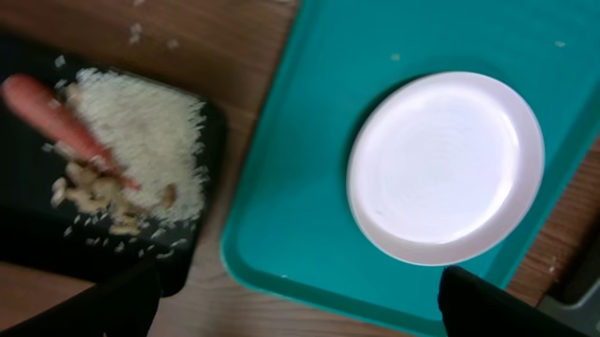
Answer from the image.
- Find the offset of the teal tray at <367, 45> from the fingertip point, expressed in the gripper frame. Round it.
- right: 6 cm, up: 5 cm, forward: 22 cm
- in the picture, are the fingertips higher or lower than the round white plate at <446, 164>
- lower
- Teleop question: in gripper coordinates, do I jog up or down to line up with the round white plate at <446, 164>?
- down
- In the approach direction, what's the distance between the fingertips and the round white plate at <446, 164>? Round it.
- around 20 cm
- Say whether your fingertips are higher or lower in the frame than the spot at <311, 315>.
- higher
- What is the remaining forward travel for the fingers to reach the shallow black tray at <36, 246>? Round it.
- around 15 cm
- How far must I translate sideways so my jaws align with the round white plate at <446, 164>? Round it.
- right: 14 cm
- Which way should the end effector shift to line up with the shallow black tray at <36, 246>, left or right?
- left
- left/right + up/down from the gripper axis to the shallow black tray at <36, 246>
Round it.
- left: 24 cm, down: 11 cm
